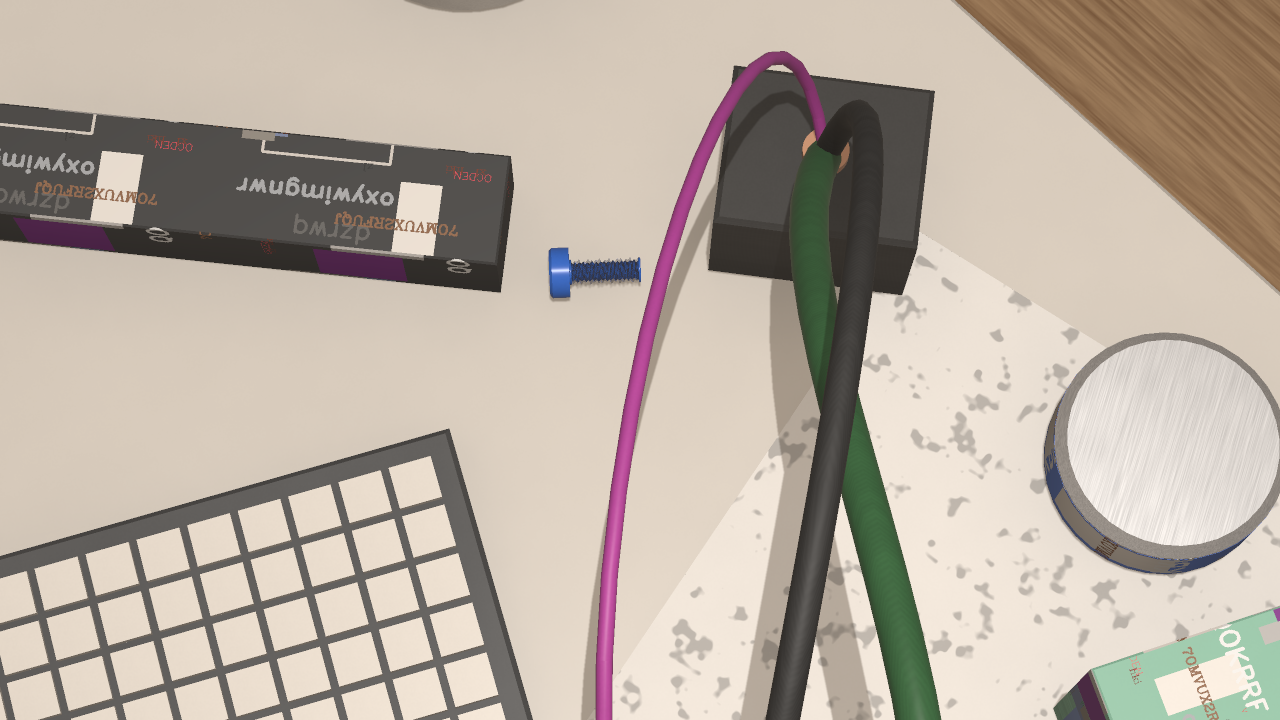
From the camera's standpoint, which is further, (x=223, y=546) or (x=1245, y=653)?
(x=223, y=546)

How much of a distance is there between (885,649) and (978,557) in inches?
9.13

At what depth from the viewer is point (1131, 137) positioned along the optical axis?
172.4 centimetres

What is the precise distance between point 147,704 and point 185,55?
0.257 meters

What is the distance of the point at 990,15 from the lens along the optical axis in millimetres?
1746

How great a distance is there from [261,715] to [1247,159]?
919mm

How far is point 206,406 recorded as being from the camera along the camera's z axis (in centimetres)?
104.6

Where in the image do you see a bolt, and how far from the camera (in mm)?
[586,271], 1047 mm

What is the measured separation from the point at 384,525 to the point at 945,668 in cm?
21.2

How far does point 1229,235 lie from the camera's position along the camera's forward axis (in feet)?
5.600

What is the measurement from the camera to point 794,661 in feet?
2.569

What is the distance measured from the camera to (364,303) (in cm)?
105.7

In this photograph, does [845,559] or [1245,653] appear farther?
[845,559]

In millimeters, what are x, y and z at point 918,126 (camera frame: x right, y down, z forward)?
(101, -85, 1014)

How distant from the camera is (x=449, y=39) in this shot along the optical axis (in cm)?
108.7

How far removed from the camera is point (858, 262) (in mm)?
827

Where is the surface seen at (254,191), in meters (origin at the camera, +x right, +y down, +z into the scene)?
(-0.143, -0.062, 1.032)
